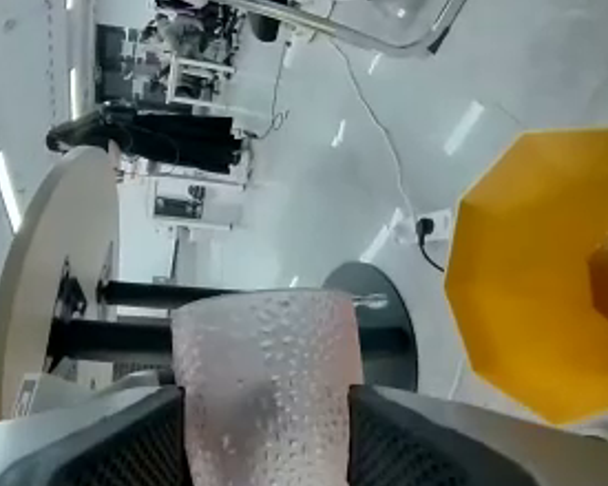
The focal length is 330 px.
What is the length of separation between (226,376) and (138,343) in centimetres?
53.3

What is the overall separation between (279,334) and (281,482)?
0.047 metres

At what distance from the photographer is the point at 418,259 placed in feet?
2.495

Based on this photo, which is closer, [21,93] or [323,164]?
[323,164]

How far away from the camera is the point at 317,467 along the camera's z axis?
0.093 m

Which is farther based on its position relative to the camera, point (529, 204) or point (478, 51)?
point (478, 51)

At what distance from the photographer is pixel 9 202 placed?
2.974 m

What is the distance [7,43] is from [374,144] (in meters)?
4.675

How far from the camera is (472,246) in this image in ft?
1.069

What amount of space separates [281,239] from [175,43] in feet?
10.799

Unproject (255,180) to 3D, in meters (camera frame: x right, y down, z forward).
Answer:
(-0.347, -0.454, 2.343)

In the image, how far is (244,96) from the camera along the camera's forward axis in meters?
3.011

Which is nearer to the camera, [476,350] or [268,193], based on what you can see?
[476,350]

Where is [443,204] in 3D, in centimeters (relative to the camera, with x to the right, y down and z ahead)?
(30.3, -8.1, 70.2)

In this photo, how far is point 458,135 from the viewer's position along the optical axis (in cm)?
66.4

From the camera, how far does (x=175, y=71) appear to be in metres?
3.481

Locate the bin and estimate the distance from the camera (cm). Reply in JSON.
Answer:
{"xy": [575, 266], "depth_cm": 36.8}

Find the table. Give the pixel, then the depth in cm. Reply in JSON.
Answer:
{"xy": [43, 259], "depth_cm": 37.1}

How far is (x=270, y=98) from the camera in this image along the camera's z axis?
214.8 centimetres
